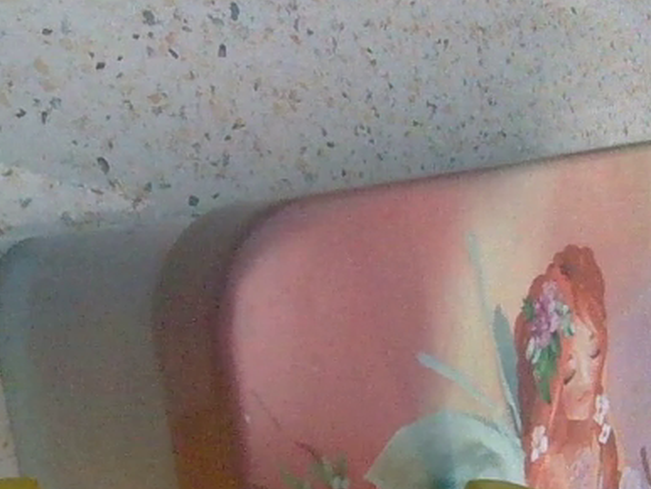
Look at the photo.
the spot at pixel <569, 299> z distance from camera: 121 mm
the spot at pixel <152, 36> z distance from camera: 156 mm
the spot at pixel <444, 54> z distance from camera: 240 mm
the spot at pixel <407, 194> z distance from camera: 93 mm
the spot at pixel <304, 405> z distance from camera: 76 mm
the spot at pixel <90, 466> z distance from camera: 98 mm
